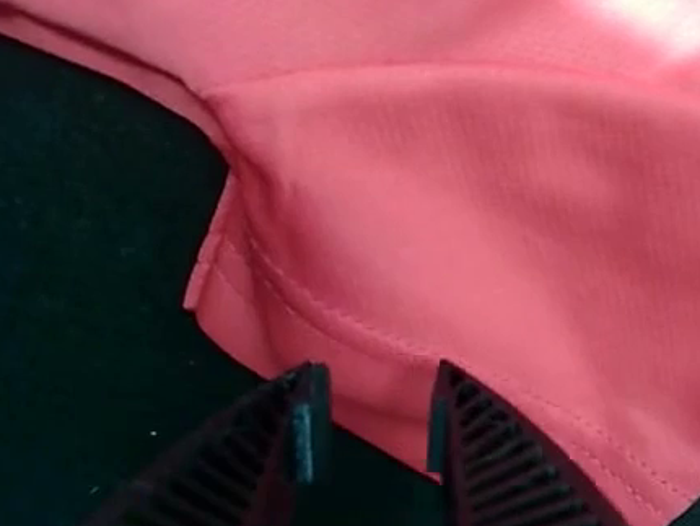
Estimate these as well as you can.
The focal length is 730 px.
Q: How far is the spot at (256, 458) from where the picture was taken, in centimetres? Roughly is fine.
A: approximately 11 centimeters
Q: How far are the spot at (223, 155) and the spot at (49, 100) from each other, in centimetres? Roughly is fine.
A: approximately 3 centimeters
Q: If I'm looking through this camera, how far away is the spot at (669, 160), in centimetres? Roughly is fine.
A: approximately 13 centimeters
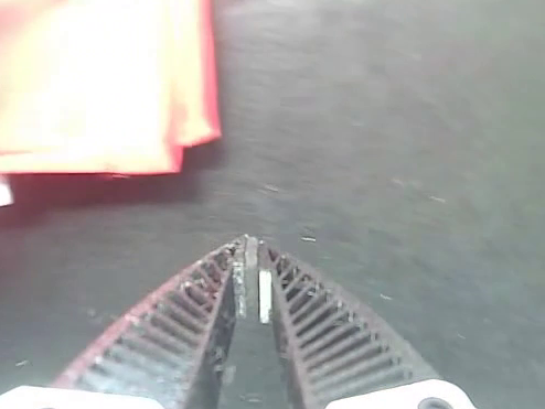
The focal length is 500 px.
Q: How far is the spot at (346, 98) from where the picture was taken, in centimetres? Roughly is fine.
A: approximately 17 centimeters
Q: How far are the spot at (346, 98) and the spot at (301, 57) from each other, in centimetres? Roughly is fine.
A: approximately 2 centimeters
Q: If I'm looking through this camera, how far away is the spot at (538, 219), in centimetres? Roughly is fine.
A: approximately 18 centimeters
